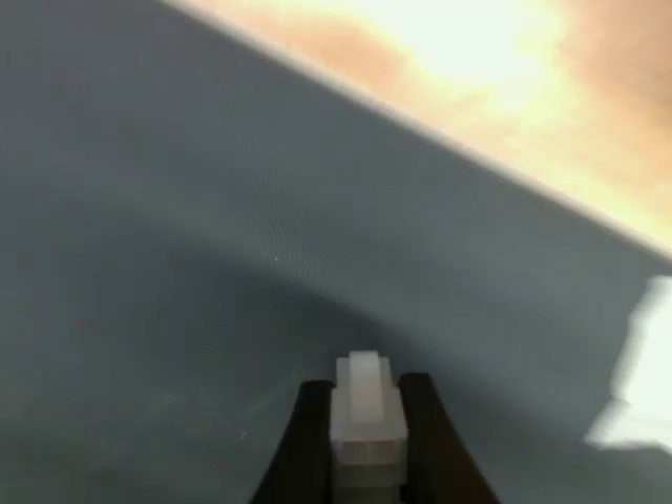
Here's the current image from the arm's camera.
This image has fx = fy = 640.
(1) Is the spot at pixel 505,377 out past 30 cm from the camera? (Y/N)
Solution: N
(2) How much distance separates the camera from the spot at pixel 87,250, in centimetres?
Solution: 13.1 cm
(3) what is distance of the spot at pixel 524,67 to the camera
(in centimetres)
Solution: 12.0 cm
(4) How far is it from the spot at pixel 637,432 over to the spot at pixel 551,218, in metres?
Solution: 0.057 m
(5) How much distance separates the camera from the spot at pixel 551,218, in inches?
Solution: 5.1 in
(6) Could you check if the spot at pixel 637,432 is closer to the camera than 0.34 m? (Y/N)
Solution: Y
